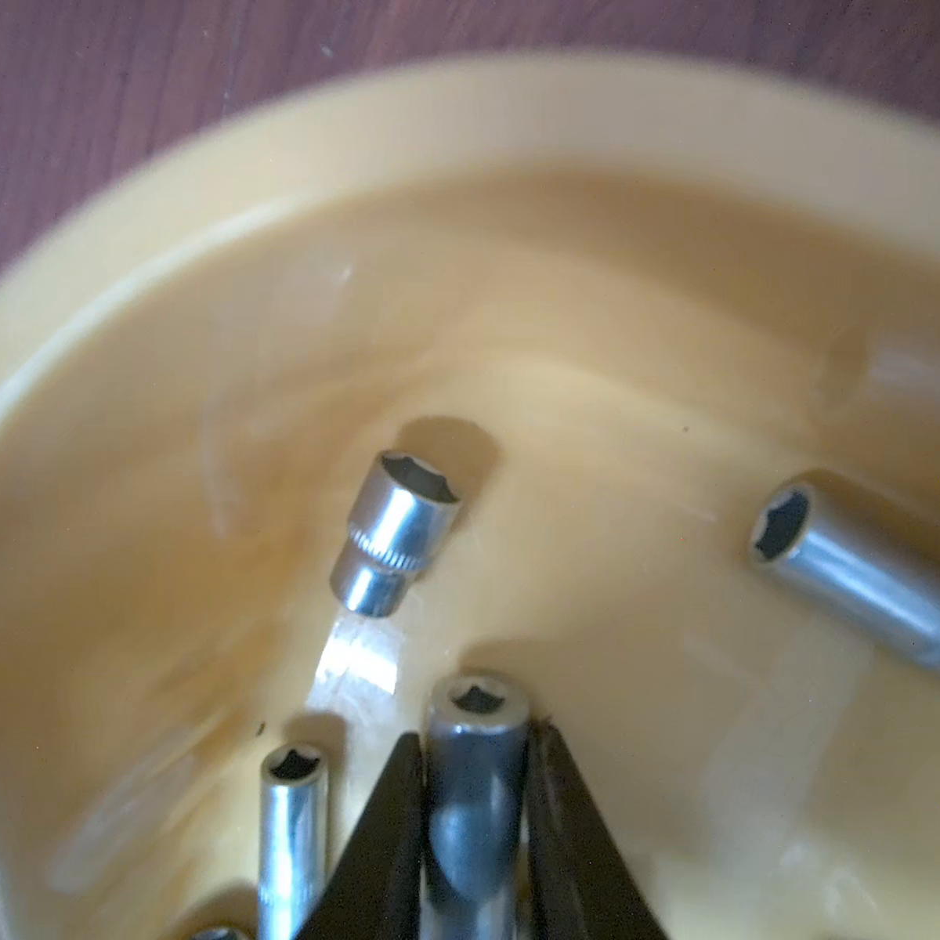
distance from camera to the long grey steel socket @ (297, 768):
10 cm
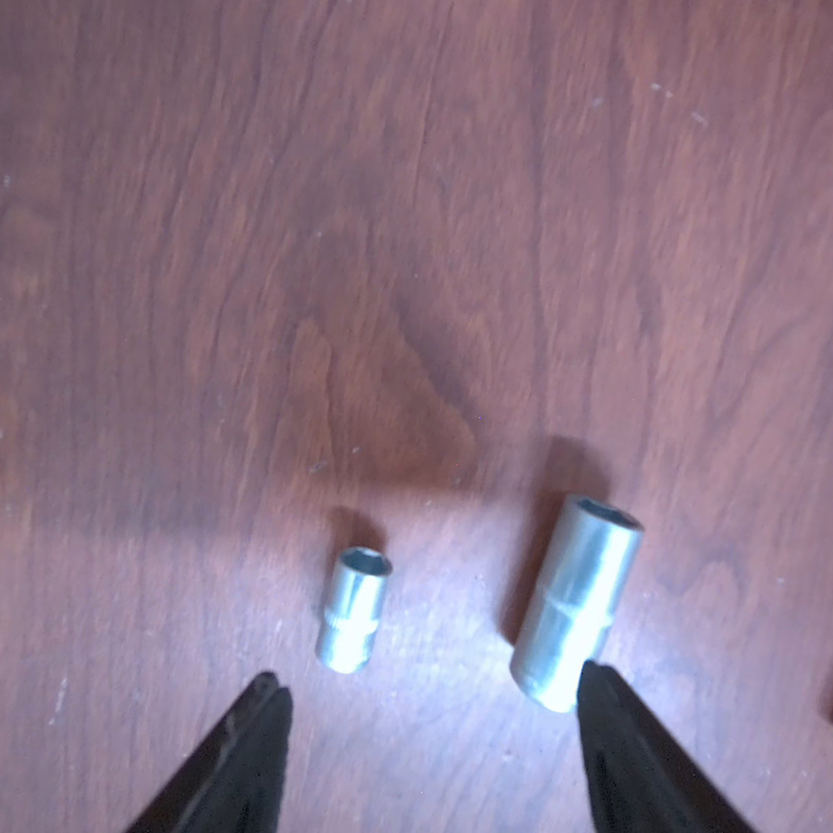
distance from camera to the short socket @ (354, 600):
12 cm
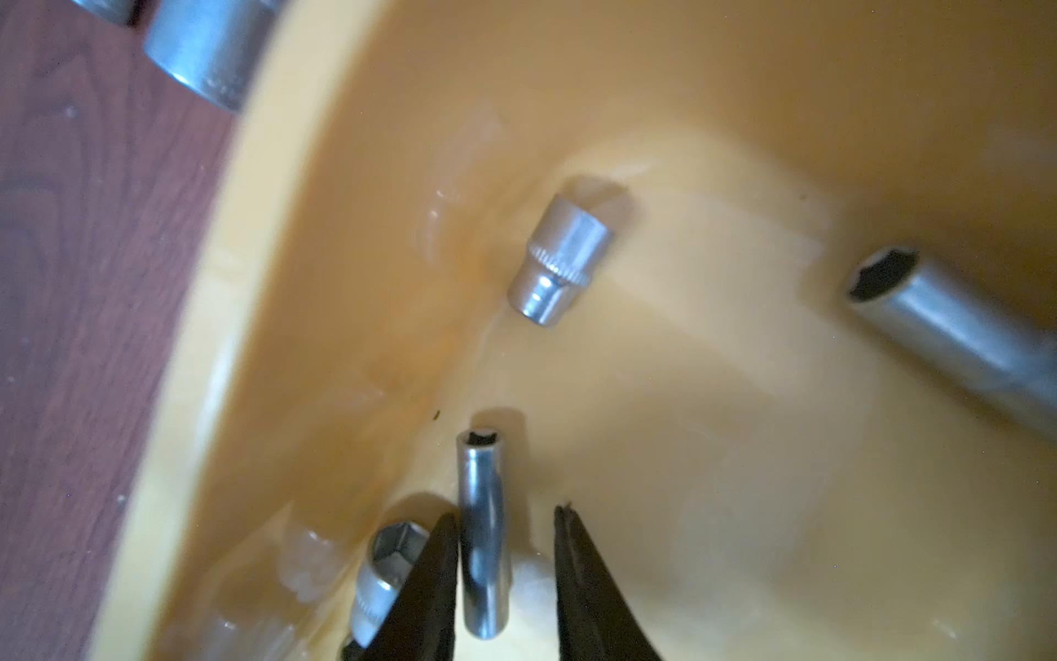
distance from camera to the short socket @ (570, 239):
7 cm
